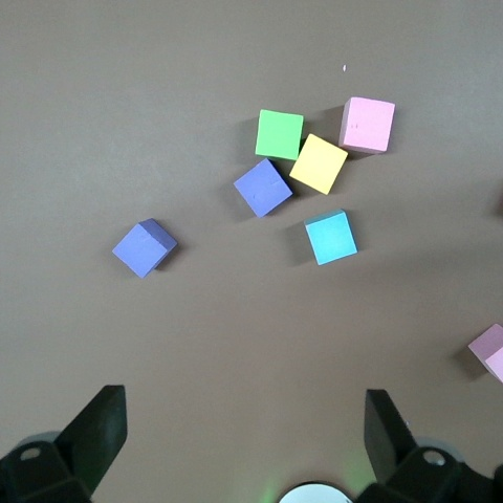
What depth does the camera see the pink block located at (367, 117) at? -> 21.5 inches
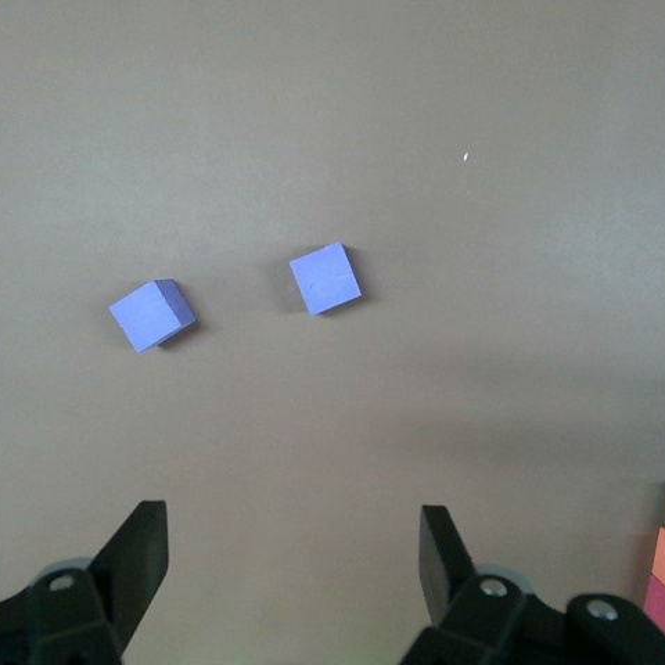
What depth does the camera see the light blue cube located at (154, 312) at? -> 23.0 inches
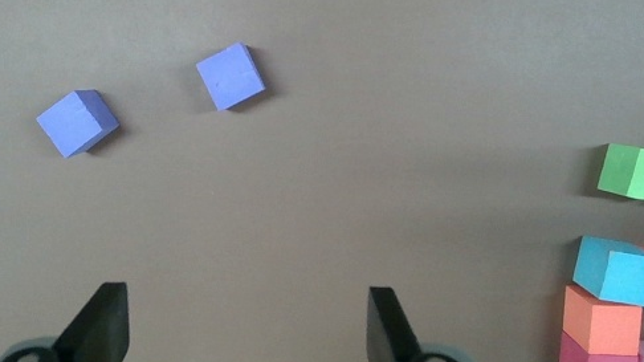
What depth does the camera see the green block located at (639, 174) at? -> 23.3 inches
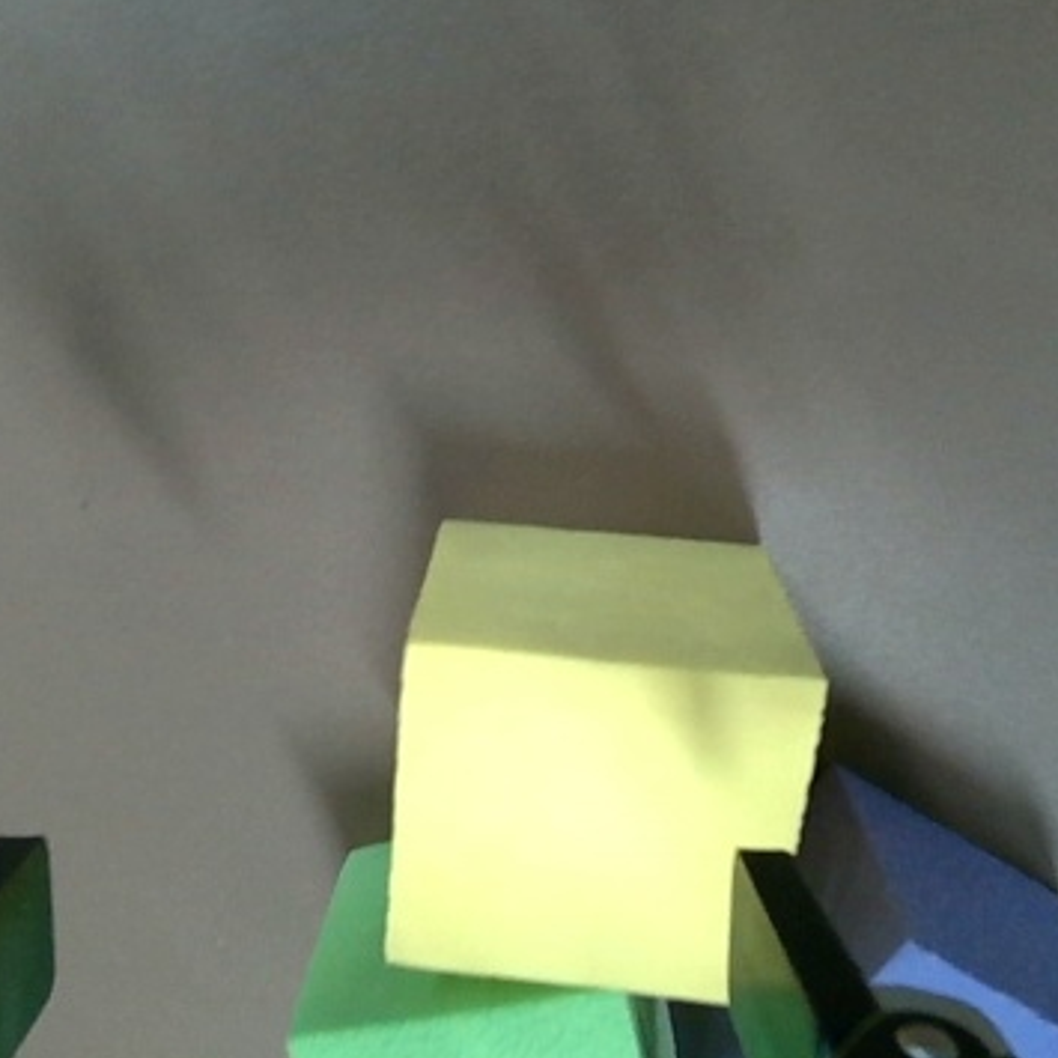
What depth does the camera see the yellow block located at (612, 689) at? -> 7.0 inches
